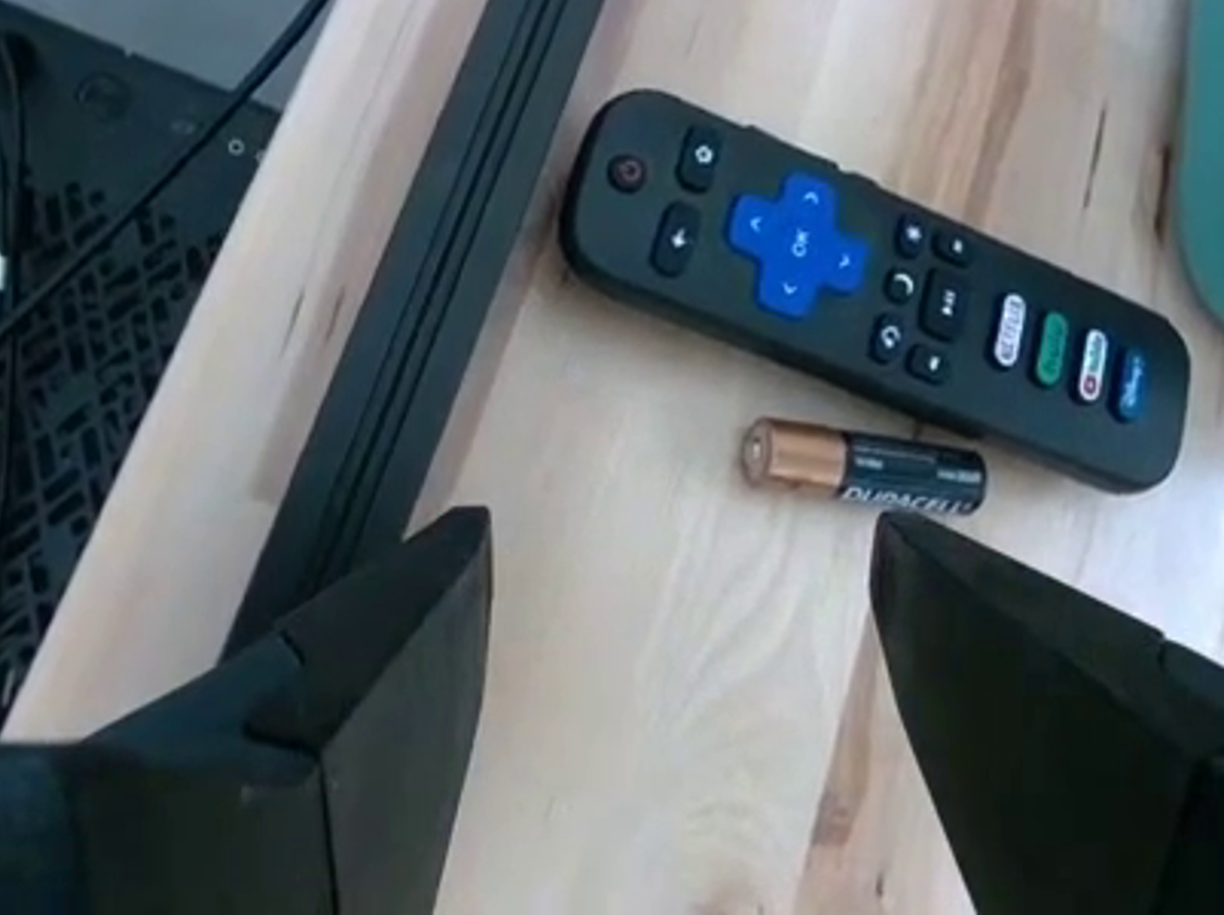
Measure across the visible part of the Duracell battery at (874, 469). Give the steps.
Real span ≈ 5.0 cm
Endpoints: (742, 449), (984, 486)
Span in the image = √((984 − 742)² + (486 − 449)²) = 245 px
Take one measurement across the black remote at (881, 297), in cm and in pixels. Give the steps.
Real span ≈ 3.8 cm
Endpoints: (846, 386), (917, 208)
Span in the image = √((917 − 846)² + (386 − 208)²) = 192 px
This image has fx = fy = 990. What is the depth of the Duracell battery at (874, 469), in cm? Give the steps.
Distance = focal length × real span / span in the image = 990 × 5.0 / 245 = 20.2 cm
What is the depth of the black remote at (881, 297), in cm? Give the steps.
Distance = focal length × real span / span in the image = 990 × 3.8 / 192 = 19.6 cm
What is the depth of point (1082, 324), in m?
0.202
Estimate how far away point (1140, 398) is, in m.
0.203
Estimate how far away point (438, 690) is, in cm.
8.2
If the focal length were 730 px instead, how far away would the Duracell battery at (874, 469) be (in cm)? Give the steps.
Distance = focal length × real span / span in the image = 730 × 5.0 / 245 = 14.9 cm
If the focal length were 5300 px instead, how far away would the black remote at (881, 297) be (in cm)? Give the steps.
Distance = focal length × real span / span in the image = 5300 × 3.8 / 192 = 104.9 cm
